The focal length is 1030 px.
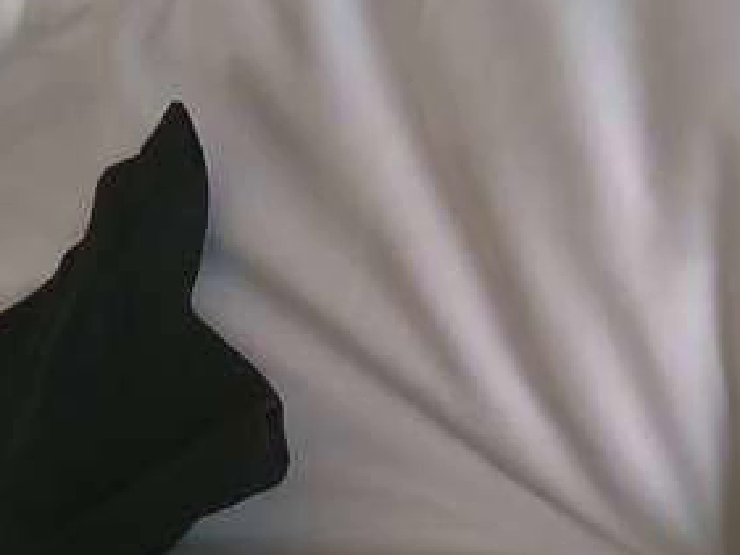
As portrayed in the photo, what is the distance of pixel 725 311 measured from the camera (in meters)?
0.197

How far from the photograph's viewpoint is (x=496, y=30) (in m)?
0.263

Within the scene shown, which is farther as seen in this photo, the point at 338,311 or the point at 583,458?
the point at 338,311

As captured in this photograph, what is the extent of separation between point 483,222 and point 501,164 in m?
0.015

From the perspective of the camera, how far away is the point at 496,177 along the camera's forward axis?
23.9 centimetres

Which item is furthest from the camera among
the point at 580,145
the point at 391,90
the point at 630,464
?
the point at 391,90

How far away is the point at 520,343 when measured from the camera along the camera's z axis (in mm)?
216

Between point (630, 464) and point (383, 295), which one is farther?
point (383, 295)

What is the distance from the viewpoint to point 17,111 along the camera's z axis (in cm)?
46.3

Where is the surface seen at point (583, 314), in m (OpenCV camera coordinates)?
(0.044, 0.008, 0.212)

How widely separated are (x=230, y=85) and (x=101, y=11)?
0.169 m

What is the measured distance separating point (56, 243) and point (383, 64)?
134mm

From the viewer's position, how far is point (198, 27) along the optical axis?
36.6 cm

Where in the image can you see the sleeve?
(32, 458)

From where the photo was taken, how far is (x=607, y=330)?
0.681 ft

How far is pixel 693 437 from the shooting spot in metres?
0.189

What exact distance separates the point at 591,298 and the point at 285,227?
90mm

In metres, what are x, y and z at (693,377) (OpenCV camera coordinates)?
(0.063, 0.019, 0.194)
